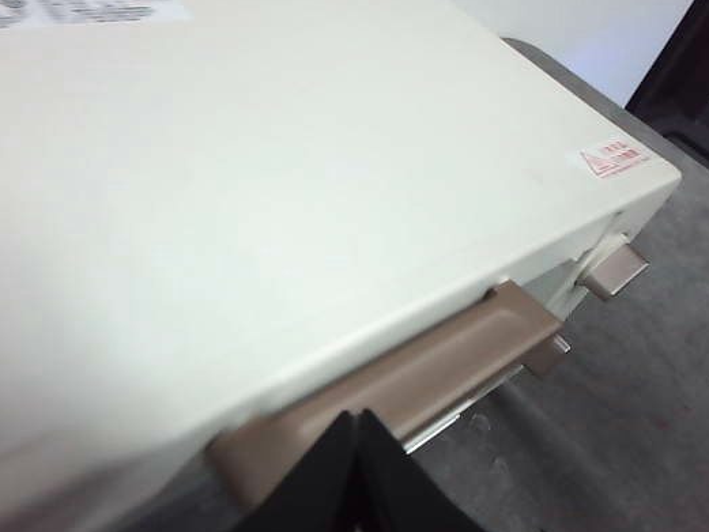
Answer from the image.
1. How far does the camera sit from point [29, 266]?
16.6 centimeters
2. Is it point [464, 340] or point [325, 350] that's farther from the camera?
point [464, 340]
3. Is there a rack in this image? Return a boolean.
false
